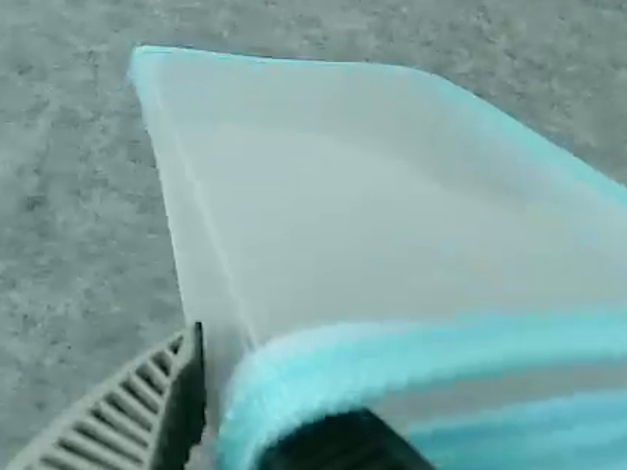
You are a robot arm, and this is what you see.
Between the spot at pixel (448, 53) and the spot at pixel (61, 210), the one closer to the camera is the spot at pixel (61, 210).
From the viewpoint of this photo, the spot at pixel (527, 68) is 328 millimetres away.
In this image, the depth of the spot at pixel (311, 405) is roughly 95 millimetres.
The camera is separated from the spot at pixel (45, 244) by 234 millimetres.
